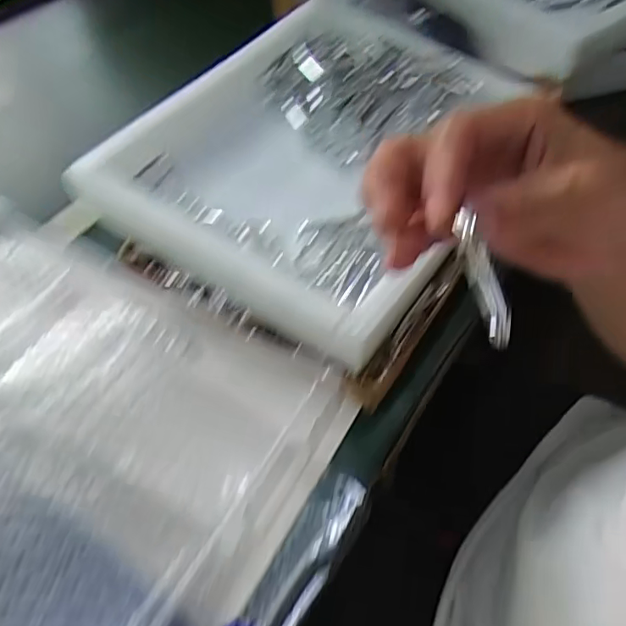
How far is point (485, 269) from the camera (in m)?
0.195
